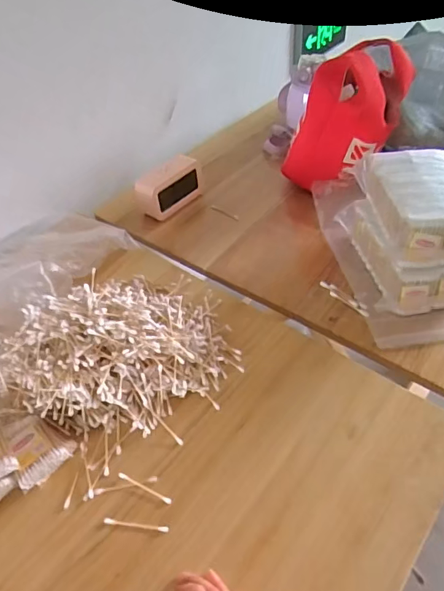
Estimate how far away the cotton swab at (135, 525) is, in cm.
50.7
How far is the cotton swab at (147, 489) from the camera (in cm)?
53.4
